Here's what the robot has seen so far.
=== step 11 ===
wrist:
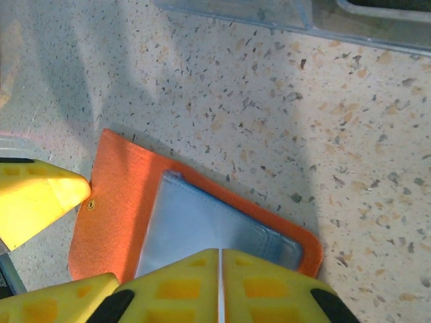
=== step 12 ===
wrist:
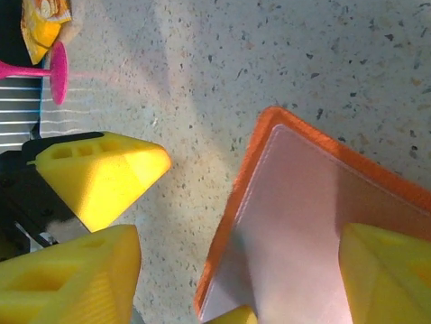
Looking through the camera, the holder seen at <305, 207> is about eleven centimetres away.
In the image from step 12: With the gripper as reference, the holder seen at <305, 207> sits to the right.
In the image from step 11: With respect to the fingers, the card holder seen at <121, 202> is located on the left.
